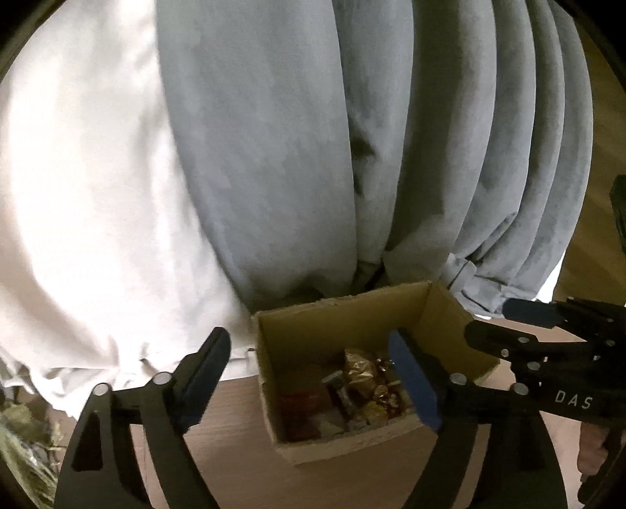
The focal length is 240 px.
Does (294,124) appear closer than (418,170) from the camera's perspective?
Yes

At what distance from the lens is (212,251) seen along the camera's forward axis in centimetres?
25.1

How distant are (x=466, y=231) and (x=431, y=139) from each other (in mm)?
191

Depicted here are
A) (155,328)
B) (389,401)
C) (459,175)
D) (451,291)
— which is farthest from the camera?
(451,291)

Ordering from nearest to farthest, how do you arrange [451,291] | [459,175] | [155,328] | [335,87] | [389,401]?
[335,87], [459,175], [155,328], [389,401], [451,291]

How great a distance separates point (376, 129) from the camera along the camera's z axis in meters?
0.181

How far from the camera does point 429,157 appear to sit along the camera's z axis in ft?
0.701

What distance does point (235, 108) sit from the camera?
161mm

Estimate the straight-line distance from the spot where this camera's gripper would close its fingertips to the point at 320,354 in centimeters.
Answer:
20.4

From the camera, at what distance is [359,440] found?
6.74 inches

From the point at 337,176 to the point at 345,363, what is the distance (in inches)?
9.61

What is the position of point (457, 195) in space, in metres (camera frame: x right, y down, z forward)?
(0.148, -0.070, 0.201)

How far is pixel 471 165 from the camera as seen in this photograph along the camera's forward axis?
0.597 feet

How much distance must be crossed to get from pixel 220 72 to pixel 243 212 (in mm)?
141

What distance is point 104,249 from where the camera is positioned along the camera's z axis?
147mm

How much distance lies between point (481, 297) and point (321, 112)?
460 millimetres

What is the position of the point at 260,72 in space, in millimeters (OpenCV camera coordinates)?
(-38, -146, 137)

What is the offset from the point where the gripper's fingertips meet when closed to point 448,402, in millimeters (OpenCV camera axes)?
(45, 10, -71)

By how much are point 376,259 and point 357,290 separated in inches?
2.68

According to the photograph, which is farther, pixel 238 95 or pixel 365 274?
pixel 365 274

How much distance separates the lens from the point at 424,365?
7.6 centimetres

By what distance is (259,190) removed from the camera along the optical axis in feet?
0.688

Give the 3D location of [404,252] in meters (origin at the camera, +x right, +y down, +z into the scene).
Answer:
(0.116, -0.016, 0.280)

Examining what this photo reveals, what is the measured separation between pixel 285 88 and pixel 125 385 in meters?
0.473

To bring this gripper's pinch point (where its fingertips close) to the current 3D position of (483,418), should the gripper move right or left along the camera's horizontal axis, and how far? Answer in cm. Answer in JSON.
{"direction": "right", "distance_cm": 5.7}

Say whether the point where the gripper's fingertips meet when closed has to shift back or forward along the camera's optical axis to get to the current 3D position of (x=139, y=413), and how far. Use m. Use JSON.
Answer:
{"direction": "back", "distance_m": 0.077}
